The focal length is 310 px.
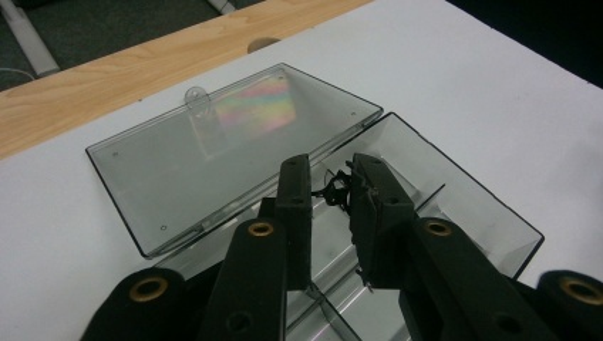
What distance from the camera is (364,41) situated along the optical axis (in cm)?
34.3

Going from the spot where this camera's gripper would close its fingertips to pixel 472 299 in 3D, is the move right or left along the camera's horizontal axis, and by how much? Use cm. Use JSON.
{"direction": "right", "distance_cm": 1.9}

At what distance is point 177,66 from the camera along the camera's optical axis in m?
0.320

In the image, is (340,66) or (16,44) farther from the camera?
(16,44)

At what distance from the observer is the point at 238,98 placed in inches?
10.74

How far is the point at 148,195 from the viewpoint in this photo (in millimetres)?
215

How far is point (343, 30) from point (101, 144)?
27.0 cm

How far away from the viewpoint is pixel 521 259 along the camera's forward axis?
17.7 cm

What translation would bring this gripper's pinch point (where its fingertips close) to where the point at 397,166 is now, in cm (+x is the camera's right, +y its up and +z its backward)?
(6.7, 1.1, -13.4)

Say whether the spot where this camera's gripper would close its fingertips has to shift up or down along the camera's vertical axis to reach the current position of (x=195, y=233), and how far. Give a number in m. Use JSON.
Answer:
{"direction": "down", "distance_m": 0.025}

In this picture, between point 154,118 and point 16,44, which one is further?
point 16,44

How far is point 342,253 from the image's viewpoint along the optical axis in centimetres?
20.3

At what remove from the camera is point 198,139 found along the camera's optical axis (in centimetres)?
24.4

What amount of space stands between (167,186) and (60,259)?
7.4 cm

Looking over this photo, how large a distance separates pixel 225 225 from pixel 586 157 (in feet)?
1.083

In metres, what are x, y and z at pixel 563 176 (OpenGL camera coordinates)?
(0.230, -0.005, -0.268)

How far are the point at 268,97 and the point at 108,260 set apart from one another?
6.90 inches

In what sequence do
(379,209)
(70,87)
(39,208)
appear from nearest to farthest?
(379,209), (39,208), (70,87)

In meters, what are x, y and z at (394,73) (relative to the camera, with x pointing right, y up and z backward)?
(0.096, 0.101, -0.320)

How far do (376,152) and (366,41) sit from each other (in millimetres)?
158

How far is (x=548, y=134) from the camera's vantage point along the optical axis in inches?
11.65

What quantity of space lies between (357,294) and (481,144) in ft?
0.607

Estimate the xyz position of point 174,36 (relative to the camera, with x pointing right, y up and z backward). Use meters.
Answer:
(-0.143, 0.152, -0.345)

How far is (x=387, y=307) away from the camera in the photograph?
19.0 centimetres

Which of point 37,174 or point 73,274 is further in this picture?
point 37,174

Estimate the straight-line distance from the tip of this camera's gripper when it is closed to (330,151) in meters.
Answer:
0.089

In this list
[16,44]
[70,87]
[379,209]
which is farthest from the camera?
[16,44]
